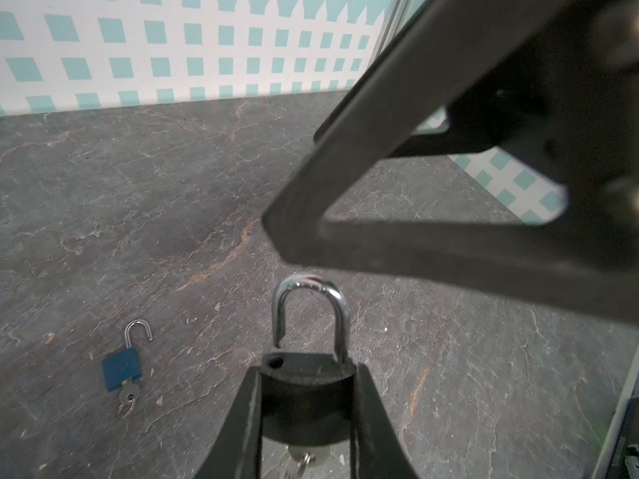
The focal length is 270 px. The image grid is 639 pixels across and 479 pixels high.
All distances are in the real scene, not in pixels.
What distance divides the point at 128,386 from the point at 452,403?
12.42 inches

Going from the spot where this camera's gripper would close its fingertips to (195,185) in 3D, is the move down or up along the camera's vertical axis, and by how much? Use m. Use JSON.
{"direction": "up", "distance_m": 0.120}

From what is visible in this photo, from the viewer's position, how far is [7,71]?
340mm

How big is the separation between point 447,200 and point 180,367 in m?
0.496

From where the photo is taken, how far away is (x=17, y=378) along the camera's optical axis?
0.203 m

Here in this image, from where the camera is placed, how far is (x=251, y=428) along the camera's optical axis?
7.0 cm

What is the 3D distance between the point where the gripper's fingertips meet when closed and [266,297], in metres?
0.217

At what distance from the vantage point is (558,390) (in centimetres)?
34.8

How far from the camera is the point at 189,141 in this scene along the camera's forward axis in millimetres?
413

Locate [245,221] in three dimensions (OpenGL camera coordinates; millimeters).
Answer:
(-102, 23, -356)

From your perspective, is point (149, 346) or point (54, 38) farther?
point (54, 38)

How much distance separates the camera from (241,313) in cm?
28.6

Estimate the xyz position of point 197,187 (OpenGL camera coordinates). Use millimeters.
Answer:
(-174, 70, -367)

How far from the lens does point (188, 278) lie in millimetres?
291

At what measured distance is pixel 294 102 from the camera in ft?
1.894

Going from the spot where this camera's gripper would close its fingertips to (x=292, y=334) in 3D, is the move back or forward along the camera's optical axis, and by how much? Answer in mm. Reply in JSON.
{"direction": "forward", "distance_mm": 195}

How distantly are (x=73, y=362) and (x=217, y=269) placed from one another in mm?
143

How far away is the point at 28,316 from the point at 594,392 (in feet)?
2.072

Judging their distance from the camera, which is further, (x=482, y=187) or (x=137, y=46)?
(x=482, y=187)

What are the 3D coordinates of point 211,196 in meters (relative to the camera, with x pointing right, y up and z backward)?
(-0.153, 0.057, -0.364)

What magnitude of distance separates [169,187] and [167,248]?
0.095m

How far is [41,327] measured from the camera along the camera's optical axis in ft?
0.741

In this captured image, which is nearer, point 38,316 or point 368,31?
point 38,316

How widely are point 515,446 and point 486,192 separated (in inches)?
17.16

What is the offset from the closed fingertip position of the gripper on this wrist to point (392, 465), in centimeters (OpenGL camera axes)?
(2.2, 0.3, 3.5)

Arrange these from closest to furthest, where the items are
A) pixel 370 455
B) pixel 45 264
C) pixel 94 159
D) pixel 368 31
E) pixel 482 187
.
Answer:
pixel 370 455 < pixel 45 264 < pixel 94 159 < pixel 482 187 < pixel 368 31

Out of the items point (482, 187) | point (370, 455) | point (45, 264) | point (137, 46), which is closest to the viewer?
point (370, 455)
